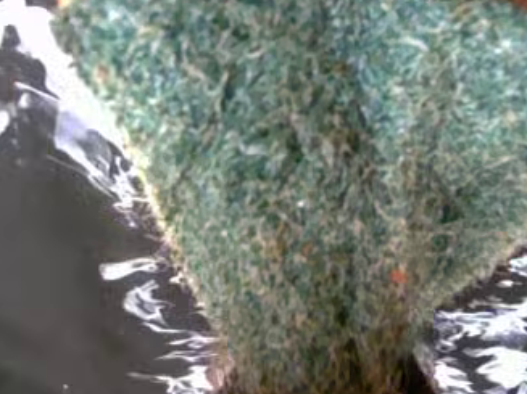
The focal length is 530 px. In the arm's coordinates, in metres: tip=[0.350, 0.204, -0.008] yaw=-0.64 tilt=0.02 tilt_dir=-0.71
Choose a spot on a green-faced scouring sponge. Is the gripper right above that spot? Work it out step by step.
Green-faced scouring sponge: pixel (331, 168)
Going straight down, the gripper lands at: (325, 314)
Error right in the picture ≈ 0.000 m
Error up in the picture ≈ 0.039 m
Picture right, in the arm's axes = (cos(yaw), sin(yaw)) = (cos(-0.64), sin(-0.64)) = (0.802, -0.597)
Picture up, in the arm's axes = (-sin(yaw), cos(yaw)) = (0.597, 0.802)
Move = error right × picture right + error up × picture up = 0.000 × (0.802, -0.597) + 0.039 × (0.597, 0.802) = (0.023, 0.031) m
New position = tip + move = (0.350, 0.204) + (0.023, 0.031) = (0.373, 0.235) m
Distance to move = √(0.023² + 0.031²) = 0.039 m
Lined up (within 0.02 m)? 0.039 ≥ 0.02, so no
